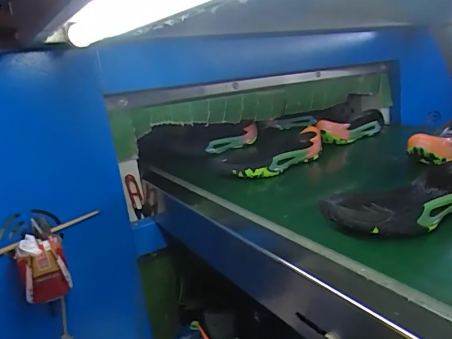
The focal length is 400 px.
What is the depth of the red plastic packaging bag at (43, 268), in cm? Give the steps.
Opposite edges: (30, 235), (49, 302)
Physical size ≈ 11.0 cm
Size in the image = √((49 − 30)² + (302 − 235)²) = 70 px
Distance = focal length × physical size ÷ size in the image = 400 × 11.0 ÷ 70 = 62.9 cm
